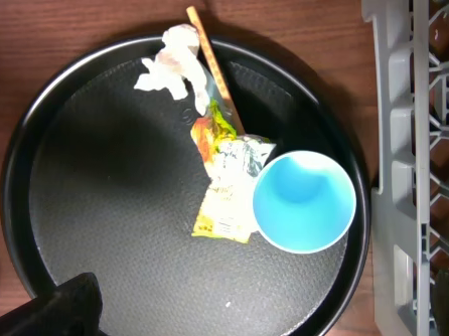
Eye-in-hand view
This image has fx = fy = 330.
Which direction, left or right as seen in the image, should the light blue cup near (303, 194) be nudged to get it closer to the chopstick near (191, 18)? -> Left
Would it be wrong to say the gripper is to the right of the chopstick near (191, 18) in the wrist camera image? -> No
